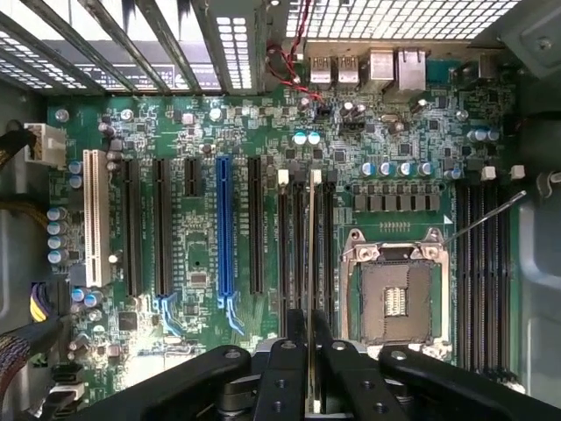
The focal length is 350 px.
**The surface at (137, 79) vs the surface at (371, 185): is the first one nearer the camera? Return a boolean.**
true

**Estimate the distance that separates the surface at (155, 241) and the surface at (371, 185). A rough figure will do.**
148 millimetres

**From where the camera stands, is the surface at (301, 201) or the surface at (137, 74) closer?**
the surface at (137, 74)

